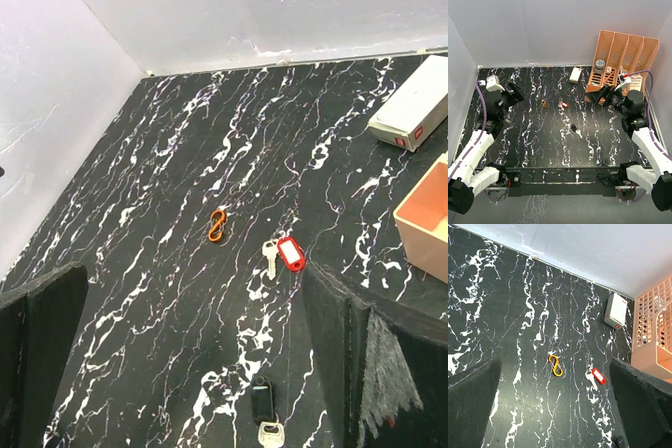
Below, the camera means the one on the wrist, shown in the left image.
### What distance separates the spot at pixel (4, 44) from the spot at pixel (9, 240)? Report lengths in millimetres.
approx 396 mm

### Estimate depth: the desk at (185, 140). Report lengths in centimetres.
Roughly 67.4 cm from the viewpoint.

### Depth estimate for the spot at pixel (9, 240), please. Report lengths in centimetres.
The camera is 77.6 cm from the spot at pixel (9, 240).

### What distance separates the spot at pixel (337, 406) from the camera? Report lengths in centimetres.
10.8 cm.

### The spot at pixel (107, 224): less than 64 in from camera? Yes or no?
Yes

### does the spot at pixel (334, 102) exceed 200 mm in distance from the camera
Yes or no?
Yes

